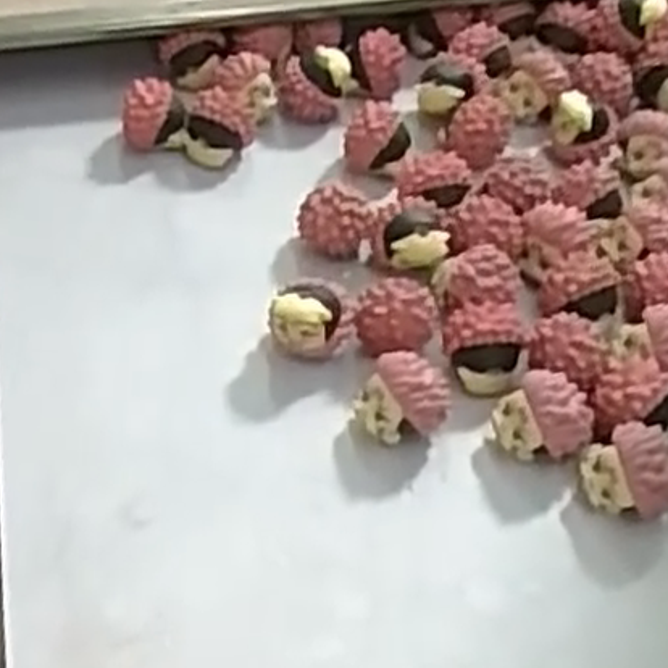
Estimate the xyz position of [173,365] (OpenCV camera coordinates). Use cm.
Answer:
(-4.0, 0.8, 30.6)

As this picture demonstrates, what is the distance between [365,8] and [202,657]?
215 mm

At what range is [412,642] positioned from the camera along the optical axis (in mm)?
262

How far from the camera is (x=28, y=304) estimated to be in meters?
0.318

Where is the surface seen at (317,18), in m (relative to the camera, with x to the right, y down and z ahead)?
(-0.005, -0.099, 0.381)

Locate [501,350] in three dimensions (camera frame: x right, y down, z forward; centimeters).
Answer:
(4.0, 0.4, 30.2)

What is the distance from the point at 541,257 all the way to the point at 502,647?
108 mm

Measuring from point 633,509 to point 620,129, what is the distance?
12.8cm

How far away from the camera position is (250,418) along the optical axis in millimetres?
301

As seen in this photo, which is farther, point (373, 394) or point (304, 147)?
point (304, 147)

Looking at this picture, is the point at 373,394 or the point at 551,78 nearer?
the point at 373,394

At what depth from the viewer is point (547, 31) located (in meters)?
0.394

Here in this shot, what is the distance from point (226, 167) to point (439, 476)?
11.8 centimetres

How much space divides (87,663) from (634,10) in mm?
253

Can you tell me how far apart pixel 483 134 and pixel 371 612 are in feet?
0.496

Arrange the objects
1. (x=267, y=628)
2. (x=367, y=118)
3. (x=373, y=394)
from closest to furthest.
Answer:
(x=267, y=628), (x=373, y=394), (x=367, y=118)

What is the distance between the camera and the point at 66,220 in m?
0.341

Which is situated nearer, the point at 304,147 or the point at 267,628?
the point at 267,628

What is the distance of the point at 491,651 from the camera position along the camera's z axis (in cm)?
26.2

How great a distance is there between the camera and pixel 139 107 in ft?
1.150

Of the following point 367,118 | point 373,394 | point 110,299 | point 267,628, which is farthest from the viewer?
point 367,118

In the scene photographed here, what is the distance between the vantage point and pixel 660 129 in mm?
356

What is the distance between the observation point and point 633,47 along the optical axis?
1.254 ft
